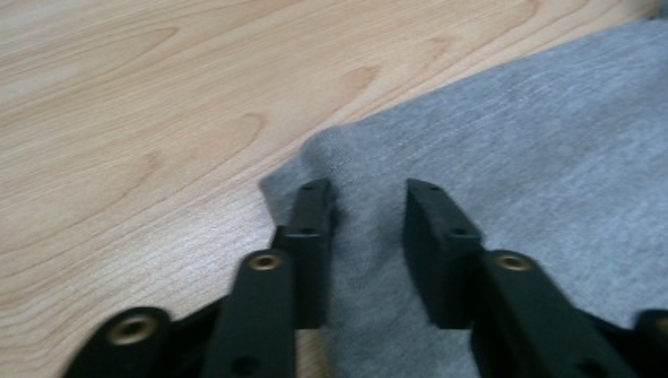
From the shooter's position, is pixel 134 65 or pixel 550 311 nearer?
pixel 550 311

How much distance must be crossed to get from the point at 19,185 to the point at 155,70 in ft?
0.218

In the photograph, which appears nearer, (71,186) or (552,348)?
(552,348)

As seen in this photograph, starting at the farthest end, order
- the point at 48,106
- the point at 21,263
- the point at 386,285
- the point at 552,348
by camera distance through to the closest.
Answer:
the point at 48,106 > the point at 21,263 > the point at 386,285 > the point at 552,348

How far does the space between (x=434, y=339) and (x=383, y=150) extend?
0.057 meters

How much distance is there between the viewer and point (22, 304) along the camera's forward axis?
109 millimetres

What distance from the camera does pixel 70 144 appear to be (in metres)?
0.132

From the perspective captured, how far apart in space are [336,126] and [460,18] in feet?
0.268

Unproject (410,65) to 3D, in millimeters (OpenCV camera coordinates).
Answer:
(32, -52, 142)

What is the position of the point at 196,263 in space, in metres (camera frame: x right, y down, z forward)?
(-0.045, 0.024, 0.112)

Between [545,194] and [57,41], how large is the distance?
0.208m

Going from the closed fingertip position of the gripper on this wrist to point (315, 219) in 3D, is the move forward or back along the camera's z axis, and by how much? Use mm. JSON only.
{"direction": "back", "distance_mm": 35}

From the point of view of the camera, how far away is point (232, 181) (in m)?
0.124

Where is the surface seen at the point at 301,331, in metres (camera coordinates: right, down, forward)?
(-0.008, 0.037, 0.088)

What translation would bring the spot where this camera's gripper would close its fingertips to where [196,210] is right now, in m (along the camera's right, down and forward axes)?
(-0.058, 0.000, 0.006)

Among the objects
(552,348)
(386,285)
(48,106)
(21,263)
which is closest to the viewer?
(552,348)

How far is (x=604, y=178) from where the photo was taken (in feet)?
0.355

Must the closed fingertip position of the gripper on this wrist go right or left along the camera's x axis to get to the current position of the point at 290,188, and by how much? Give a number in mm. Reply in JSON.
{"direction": "left", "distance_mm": 23}

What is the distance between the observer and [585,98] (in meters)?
0.126

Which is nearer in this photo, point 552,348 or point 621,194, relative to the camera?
point 552,348

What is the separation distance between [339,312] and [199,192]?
67mm

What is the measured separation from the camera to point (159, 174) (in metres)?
0.126

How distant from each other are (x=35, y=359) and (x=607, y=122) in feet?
0.667

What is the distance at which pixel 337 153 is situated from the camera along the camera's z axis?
0.353 feet

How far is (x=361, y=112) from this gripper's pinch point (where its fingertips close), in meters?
0.042

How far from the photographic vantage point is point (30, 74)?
146mm

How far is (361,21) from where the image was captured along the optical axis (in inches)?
6.01
